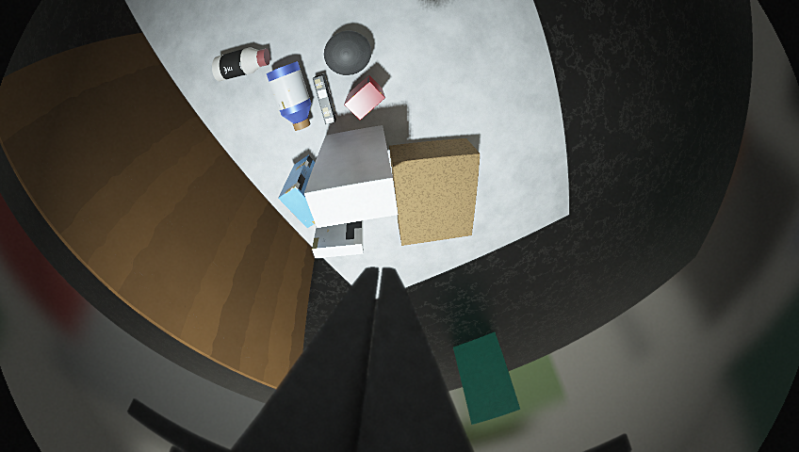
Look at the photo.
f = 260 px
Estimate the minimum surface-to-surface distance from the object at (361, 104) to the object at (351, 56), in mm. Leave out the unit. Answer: 16
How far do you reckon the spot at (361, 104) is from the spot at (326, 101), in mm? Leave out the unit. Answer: 84
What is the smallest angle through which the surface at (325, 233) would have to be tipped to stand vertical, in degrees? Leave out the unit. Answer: 0
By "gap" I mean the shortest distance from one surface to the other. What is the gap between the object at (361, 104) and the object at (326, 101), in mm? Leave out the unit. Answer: 29
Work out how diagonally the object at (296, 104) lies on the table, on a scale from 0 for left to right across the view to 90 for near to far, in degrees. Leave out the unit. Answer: 79
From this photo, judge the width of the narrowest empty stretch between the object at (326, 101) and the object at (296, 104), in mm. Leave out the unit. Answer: 13
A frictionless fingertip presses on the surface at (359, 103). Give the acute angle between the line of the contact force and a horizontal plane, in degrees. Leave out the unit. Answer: 90
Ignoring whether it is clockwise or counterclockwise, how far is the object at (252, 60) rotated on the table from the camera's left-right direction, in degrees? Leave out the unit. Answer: 1
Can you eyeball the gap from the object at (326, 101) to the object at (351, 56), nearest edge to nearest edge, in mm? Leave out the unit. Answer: 19
